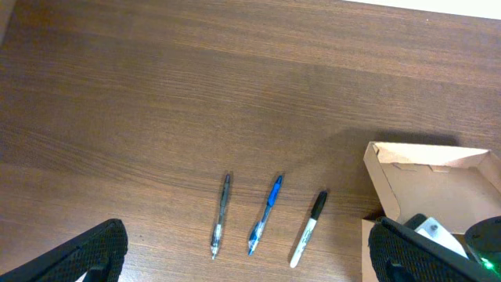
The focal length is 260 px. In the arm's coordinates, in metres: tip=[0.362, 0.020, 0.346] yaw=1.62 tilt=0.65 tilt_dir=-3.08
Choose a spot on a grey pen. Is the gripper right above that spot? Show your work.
Grey pen: pixel (218, 228)
Spot straight below the gripper: (252, 199)
Offset right in the picture ≈ -0.059 m
Offset up in the picture ≈ -0.049 m
Picture right, in the arm's axes = (cos(yaw), sin(yaw)) = (cos(1.62), sin(1.62)) = (-0.049, 0.999)
Picture up, in the arm's axes = (-sin(yaw), cos(yaw)) = (-0.999, -0.049)
Move = offset right × picture right + offset up × picture up = -0.059 × (-0.049, 0.999) + (-0.049) × (-0.999, -0.049) = (0.052, -0.057) m
New position = tip + move = (0.362, 0.020) + (0.052, -0.057) = (0.414, -0.037) m
Length of the move = √(0.052² + (-0.057)²) = 0.077 m
Lined up (within 0.02 m)? 0.077 ≥ 0.02, so no
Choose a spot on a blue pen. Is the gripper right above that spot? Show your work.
Blue pen: pixel (256, 233)
Spot straight below the gripper: (252, 199)
Offset right in the picture ≈ 0.006 m
Offset up in the picture ≈ -0.057 m
Picture right, in the arm's axes = (cos(yaw), sin(yaw)) = (cos(1.62), sin(1.62)) = (-0.049, 0.999)
Picture up, in the arm's axes = (-sin(yaw), cos(yaw)) = (-0.999, -0.049)
Move = offset right × picture right + offset up × picture up = 0.006 × (-0.049, 0.999) + (-0.057) × (-0.999, -0.049) = (0.057, 0.009) m
New position = tip + move = (0.362, 0.020) + (0.057, 0.009) = (0.419, 0.029) m
Length of the move = √(0.057² + 0.009²) = 0.058 m
Lined up (within 0.02 m)? 0.058 ≥ 0.02, so no
